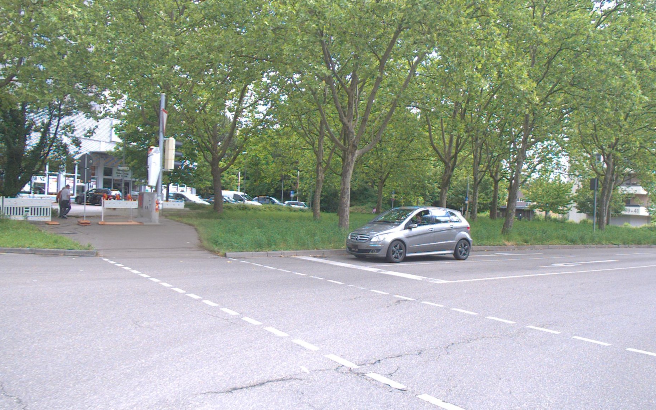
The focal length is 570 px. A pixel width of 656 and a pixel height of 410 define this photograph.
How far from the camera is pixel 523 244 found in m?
24.2

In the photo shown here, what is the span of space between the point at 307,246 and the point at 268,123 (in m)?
19.4

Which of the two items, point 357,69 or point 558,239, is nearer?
point 357,69

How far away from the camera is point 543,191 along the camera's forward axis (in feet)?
231

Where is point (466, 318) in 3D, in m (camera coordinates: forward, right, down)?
(8.26, 2.01, 1.56)

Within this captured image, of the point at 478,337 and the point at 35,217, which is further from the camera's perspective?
the point at 35,217

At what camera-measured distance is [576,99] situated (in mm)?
26047

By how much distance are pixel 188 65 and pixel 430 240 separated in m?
8.99

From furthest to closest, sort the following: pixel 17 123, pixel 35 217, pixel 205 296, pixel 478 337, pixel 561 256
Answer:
pixel 17 123 > pixel 35 217 > pixel 561 256 > pixel 205 296 > pixel 478 337

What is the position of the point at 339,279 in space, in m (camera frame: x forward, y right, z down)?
(12.04, 0.25, 1.50)

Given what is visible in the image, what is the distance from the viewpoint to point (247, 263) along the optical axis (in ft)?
48.0

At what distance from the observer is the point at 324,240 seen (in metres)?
19.1

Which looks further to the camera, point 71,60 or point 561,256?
point 71,60

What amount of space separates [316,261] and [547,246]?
1348cm

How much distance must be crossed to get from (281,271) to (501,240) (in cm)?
1346

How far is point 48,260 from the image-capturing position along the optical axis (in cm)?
1377

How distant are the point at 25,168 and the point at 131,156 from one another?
829cm

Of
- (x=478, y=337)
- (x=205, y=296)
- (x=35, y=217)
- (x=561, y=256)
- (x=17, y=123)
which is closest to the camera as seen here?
(x=478, y=337)

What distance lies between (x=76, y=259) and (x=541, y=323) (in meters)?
11.1

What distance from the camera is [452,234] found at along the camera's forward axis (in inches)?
692

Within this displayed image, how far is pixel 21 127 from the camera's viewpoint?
97.6ft

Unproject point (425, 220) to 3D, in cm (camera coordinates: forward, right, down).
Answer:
(1756, 299, 45)

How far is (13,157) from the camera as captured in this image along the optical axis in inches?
1128
